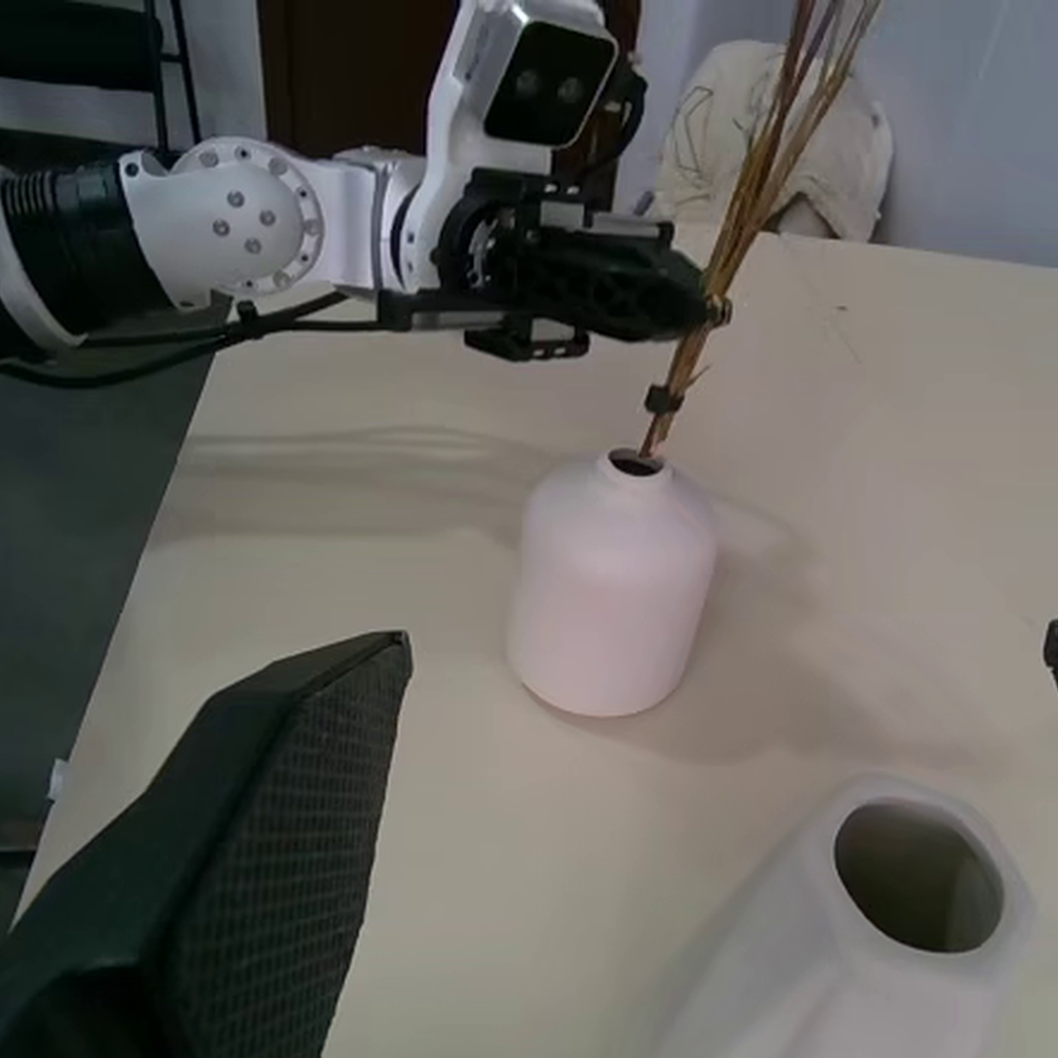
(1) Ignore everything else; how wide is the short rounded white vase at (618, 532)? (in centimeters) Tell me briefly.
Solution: The estimated width of the short rounded white vase at (618, 532) is 6.6 cm.
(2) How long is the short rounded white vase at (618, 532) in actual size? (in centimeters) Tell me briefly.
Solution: Taking its longest dimension, the short rounded white vase at (618, 532) measures about 10.0 cm.
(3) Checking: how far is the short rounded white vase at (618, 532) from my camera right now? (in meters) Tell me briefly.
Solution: Measured from the camera, the short rounded white vase at (618, 532) is 0.314 m away.
